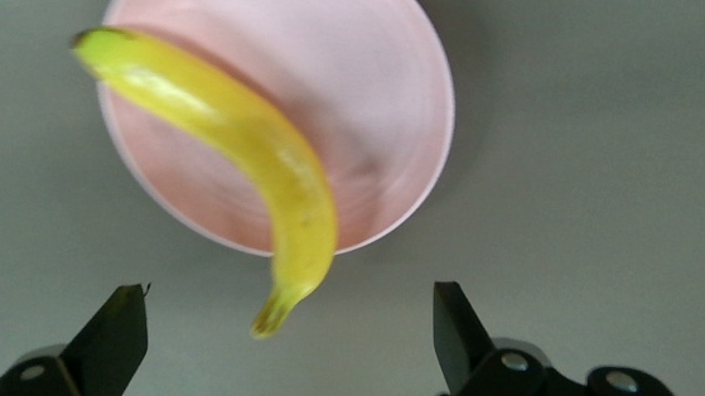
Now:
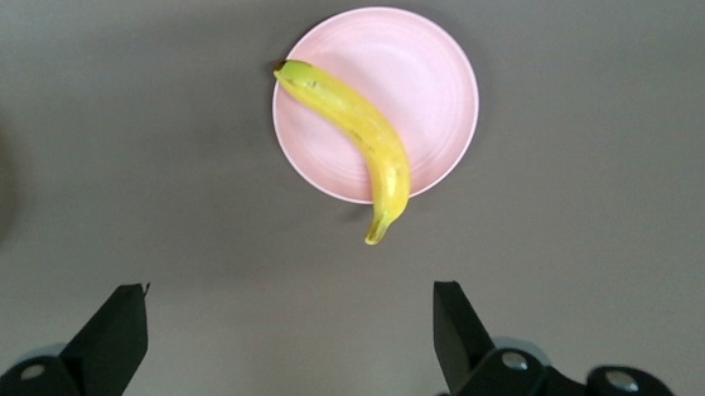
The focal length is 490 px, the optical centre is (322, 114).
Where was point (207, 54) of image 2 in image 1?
[16, 16]
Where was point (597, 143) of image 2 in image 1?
[700, 170]
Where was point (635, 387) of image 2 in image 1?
on the gripper
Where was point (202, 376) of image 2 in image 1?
out of view
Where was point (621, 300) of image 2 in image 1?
out of view
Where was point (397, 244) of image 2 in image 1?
[344, 303]
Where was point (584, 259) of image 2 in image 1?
[659, 352]
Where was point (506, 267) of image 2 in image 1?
hidden
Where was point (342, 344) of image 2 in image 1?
out of view
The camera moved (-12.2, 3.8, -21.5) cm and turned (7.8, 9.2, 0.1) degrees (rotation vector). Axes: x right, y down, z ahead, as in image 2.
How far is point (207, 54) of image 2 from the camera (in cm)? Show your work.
In image 1: (16, 16)
Lens distortion: small
Without the rotation = (16, 16) rotated by (-7.8, -9.2, -0.1) degrees = (-99, 77)
Disparity in x = -99 − 207 = -306 px
Pixels from centre = -99 − 322 = -421 px
Depth = (focal length × move right − pixels from centre × move ahead) / disparity = (490 × (-12.2) − (-421) × (-21.5)) / (-306) = (-5978 − 9051.5) / (-306) = -15029.5 / (-306) = 49.1 cm
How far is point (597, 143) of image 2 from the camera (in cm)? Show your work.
In image 1: (700, 170)
Lens distortion: small
Without the rotation = (700, 170) rotated by (-7.8, -9.2, -0.1) degrees = (594, 229)
Disparity in y = 229 − 143 = 86 px
Pixels from centre = 229 − 114 = 115 px
Depth = (focal length × move down − pixels from centre × move ahead) / disparity = (490 × 3.8 − 115 × (-21.5)) / 86 = (1862 − (-2472.5)) / 86 = 4334.5 / 86 = 50.4 cm
